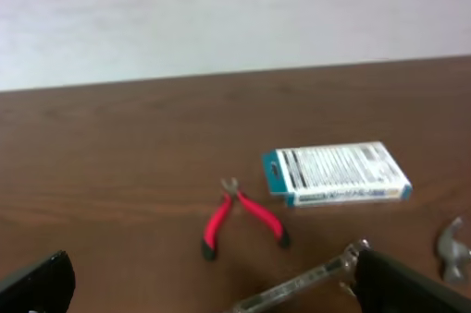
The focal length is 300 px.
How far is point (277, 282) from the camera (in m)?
0.272
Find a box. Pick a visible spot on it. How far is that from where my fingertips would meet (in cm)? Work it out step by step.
Where the fingertips would meet: at (207, 275), depth ≈ 9.5 cm
Box: at (341, 174), depth ≈ 33.1 cm
Forward = object depth − fingertip depth = 33.1 − 9.5 = 23.6 cm
Right of the fingertips ≈ 14.8 cm
Down from the fingertips ≈ -2.5 cm
Straight-line distance = √(forward² + right² + down²) = √(23.6² + 14.8² + (-2.5)²) = 28.0 cm
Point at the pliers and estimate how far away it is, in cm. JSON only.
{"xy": [232, 194], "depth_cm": 35.3}
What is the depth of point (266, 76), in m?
0.549
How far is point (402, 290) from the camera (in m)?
0.073
